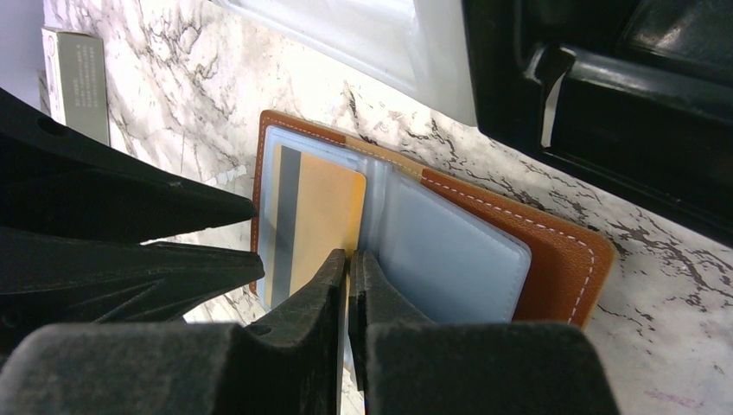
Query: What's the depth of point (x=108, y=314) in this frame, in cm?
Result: 13.4 cm.
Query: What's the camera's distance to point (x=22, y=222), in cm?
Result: 14.0 cm.
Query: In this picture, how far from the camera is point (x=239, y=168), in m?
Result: 0.213 m.
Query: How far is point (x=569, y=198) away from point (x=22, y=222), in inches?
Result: 7.5 in.
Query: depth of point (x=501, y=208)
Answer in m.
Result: 0.109 m.
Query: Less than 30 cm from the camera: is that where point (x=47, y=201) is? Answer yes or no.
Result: Yes.
